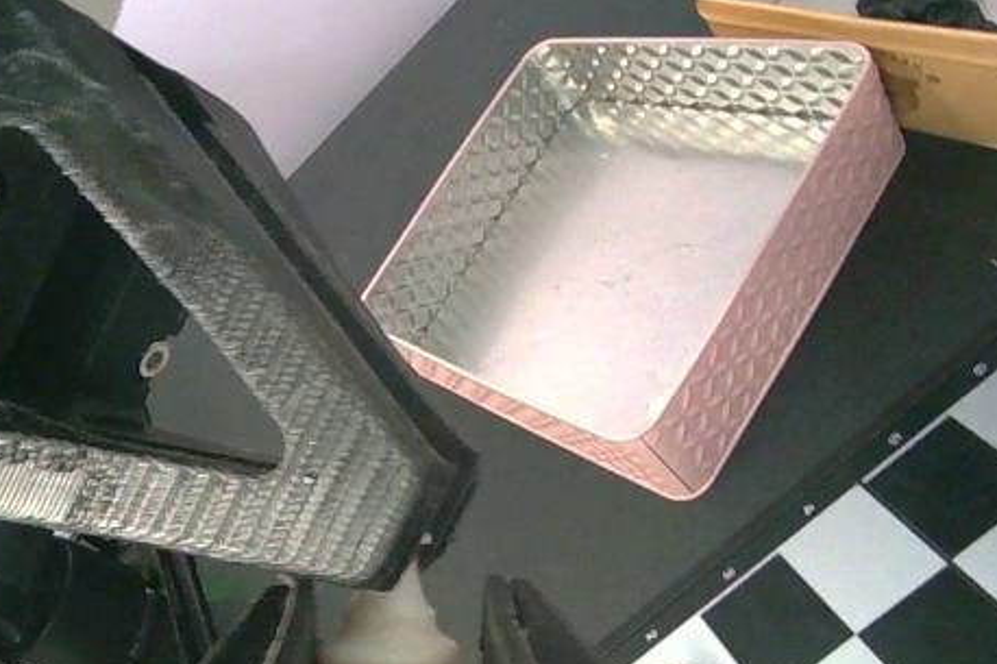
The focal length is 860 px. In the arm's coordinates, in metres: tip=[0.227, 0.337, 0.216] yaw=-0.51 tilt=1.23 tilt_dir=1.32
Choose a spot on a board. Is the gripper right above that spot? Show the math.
Board: at (880, 643)
Going straight down, the gripper lands at: (401, 625)
Error right in the picture ≈ 0.025 m
Error up in the picture ≈ 0.048 m, ignoring height (the point only appears below the landing spot because of the viewpoint)
Picture right, in the arm's axes = (cos(yaw), sin(yaw)) = (cos(-0.51), sin(-0.51)) = (0.873, -0.488)
Picture up, in the arm's axes = (-sin(yaw), cos(yaw)) = (0.488, 0.873)
Move = error right · picture right + error up · picture up = 0.025 · (0.873, -0.488) + 0.048 · (0.488, 0.873) = (0.045, 0.030) m
New position = tip + move = (0.227, 0.337) + (0.045, 0.030) = (0.272, 0.367) m
Length of the move = √(0.045² + 0.030²) = 0.054 m
Lined up (within 0.02 m)? 0.054 ≥ 0.02, so no
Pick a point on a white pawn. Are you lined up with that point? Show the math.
White pawn: at (388, 654)
Going straight down, the gripper lands at: (401, 625)
Error right in the picture ≈ 0.002 m
Error up in the picture ≈ -0.005 m
Picture right, in the arm's axes = (cos(yaw), sin(yaw)) = (cos(-0.51), sin(-0.51)) = (0.873, -0.488)
Picture up, in the arm's axes = (-sin(yaw), cos(yaw)) = (0.488, 0.873)
Move = error right · picture right + error up · picture up = 0.002 · (0.873, -0.488) + (-0.005) · (0.488, 0.873) = (-0.001, -0.005) m
New position = tip + move = (0.227, 0.337) + (-0.001, -0.005) = (0.226, 0.332) m
Length of the move = √((-0.001)² + (-0.005)²) = 0.005 m
Lined up (within 0.02 m)? 0.005 < 0.02, so yes
